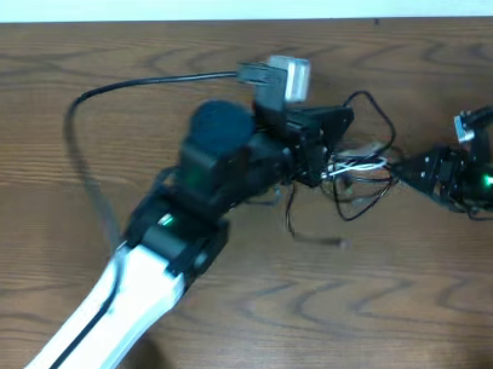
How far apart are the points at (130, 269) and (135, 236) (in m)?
0.03
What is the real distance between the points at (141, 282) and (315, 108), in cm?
27.1
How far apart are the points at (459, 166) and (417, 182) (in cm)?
5.7
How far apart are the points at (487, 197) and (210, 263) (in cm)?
38.0
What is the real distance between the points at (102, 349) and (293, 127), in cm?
27.7
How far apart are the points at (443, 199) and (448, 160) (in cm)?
5.6
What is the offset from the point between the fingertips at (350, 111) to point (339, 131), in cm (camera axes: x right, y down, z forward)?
-1.4, 2.4, -1.3
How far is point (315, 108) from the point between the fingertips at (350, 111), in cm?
4.9
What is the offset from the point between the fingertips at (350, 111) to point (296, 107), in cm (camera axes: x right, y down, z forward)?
-6.4, 0.0, -2.9
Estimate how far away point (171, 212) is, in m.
0.51
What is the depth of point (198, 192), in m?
0.50
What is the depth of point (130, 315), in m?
0.46
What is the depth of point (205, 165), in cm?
45.9
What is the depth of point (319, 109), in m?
0.60
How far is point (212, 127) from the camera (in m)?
0.47
